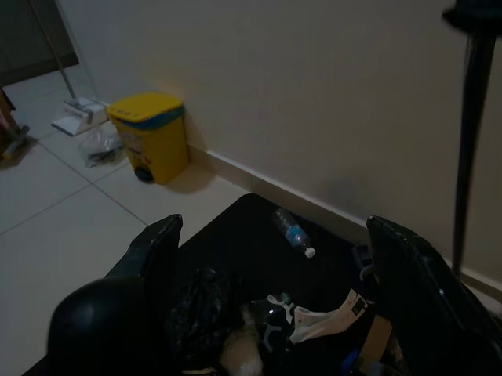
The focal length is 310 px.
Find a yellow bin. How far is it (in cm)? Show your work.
Pixel: (150, 133)
Edges: (125, 149), (184, 122)
Size in the image = sqrt((184 - 125)^2 + (149 - 122)^2) = 65 px
Actual size: about 21.2 cm
Distance = focal length * actual size / size in the image = 310 * 21.2 / 65 = 101.1 cm
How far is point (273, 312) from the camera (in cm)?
65.3
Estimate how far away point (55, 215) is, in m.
0.943
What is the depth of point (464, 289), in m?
0.071
